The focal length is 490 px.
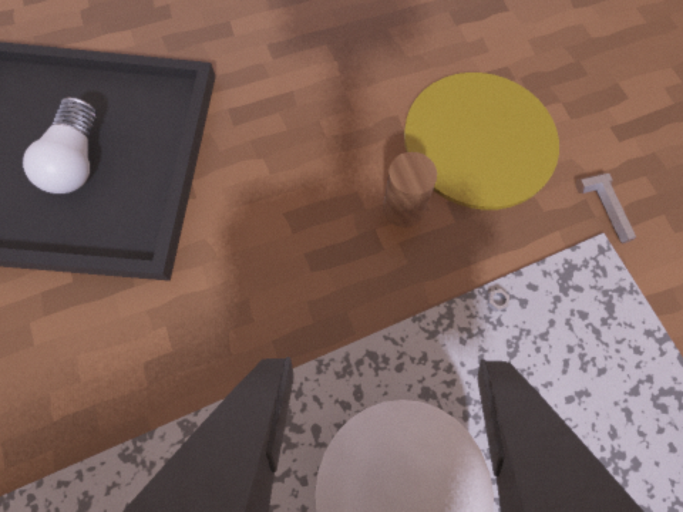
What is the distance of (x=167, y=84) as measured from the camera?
0.942ft

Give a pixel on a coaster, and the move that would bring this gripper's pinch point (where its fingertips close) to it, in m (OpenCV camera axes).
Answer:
(484, 140), offset (0.071, -0.092, 0.159)

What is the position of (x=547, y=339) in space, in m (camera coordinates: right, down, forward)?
(0.103, 0.041, 0.237)

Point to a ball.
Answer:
(403, 464)

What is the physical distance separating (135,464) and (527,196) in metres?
0.232

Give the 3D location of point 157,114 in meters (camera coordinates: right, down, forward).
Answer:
(-0.102, -0.079, 0.280)

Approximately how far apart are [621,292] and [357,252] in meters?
0.139

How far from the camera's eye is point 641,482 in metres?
0.215

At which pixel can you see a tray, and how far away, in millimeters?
[124,155], 272 millimeters

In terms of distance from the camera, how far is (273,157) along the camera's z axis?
275 millimetres

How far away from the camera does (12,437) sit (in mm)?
227

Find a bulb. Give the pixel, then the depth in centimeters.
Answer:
(61, 150), 24.4 centimeters

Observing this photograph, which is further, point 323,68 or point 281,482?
point 323,68

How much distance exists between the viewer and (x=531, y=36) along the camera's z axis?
30.4cm

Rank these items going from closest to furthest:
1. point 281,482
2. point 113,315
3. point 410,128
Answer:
point 281,482 < point 113,315 < point 410,128

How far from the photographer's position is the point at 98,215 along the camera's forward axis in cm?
26.0

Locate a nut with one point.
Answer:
(503,296)

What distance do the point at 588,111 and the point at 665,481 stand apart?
8.00 inches

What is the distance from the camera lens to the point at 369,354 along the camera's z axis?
0.235m

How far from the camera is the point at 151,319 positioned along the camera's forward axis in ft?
0.802

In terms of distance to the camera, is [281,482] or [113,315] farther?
[113,315]

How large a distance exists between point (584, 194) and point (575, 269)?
0.156ft

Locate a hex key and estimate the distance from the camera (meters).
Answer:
(608, 204), 0.258 meters
